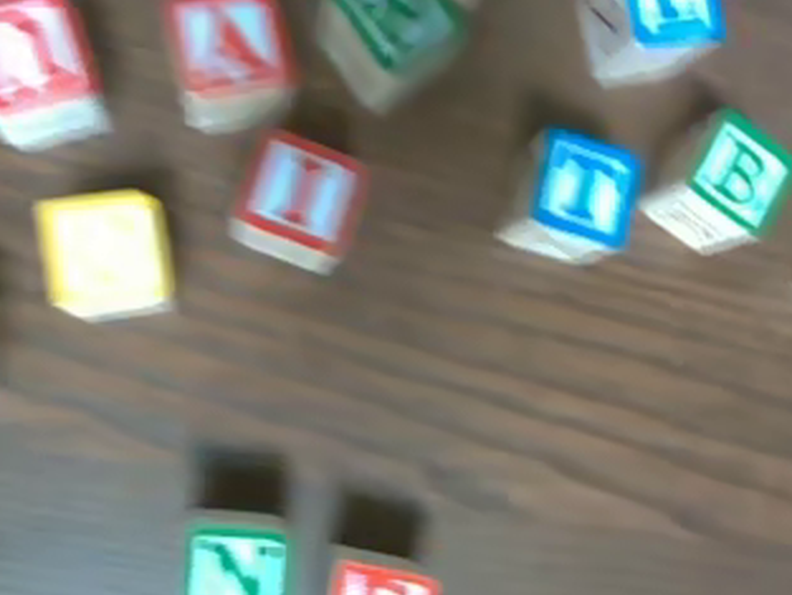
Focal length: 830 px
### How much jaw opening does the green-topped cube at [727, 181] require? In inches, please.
Approximately 1.5 inches.

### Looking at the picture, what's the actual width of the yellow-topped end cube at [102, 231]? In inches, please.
Around 1.3 inches across.

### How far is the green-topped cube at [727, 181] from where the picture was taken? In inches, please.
Somewhere near 10.2 inches.

